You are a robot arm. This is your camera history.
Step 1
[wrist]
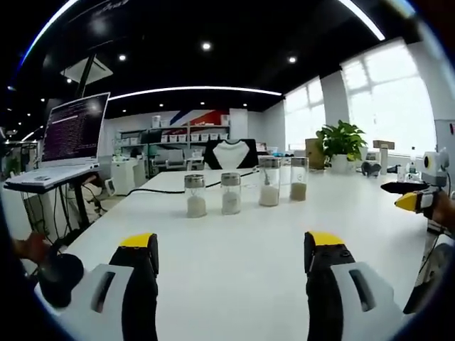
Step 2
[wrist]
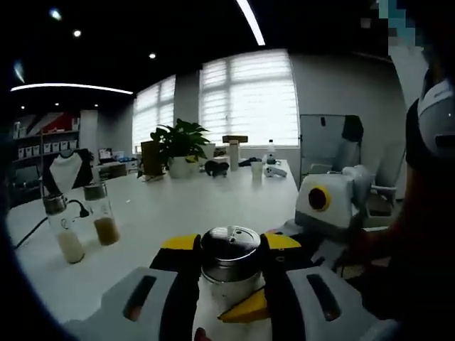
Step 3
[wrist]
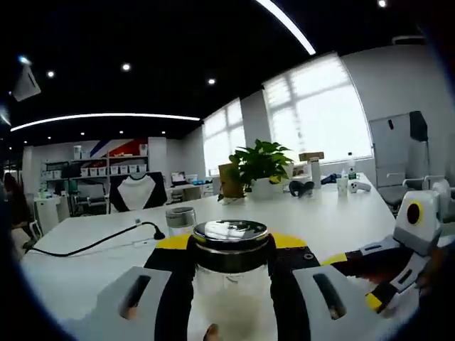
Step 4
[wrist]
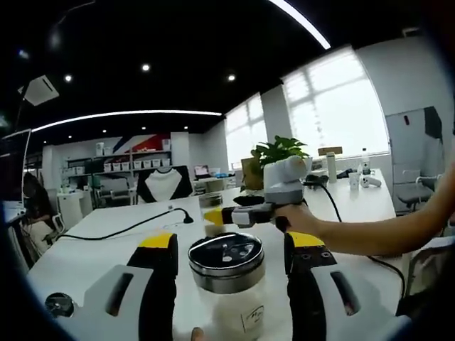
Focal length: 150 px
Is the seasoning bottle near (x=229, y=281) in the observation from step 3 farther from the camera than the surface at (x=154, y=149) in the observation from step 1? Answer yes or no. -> No.
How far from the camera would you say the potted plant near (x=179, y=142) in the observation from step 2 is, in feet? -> 2.8 feet.
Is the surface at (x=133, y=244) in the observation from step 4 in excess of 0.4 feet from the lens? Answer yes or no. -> Yes.
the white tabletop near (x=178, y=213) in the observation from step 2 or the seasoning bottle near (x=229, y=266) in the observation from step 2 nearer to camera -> The seasoning bottle.
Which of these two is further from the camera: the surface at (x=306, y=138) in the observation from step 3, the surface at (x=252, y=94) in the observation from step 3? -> The surface at (x=252, y=94) in the observation from step 3.
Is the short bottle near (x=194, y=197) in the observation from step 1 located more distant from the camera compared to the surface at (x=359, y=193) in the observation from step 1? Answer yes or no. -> No.
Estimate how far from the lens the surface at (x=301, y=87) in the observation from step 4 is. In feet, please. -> 7.5 feet.
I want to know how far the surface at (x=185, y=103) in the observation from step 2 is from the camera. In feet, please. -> 8.8 feet.
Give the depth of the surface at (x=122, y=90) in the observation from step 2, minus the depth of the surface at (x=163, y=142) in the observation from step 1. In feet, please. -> -7.2 feet.
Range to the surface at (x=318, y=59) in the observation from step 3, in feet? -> 5.6 feet.
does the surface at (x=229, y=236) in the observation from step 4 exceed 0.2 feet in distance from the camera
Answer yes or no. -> Yes.
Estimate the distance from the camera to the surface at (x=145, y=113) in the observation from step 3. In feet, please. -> 9.9 feet.
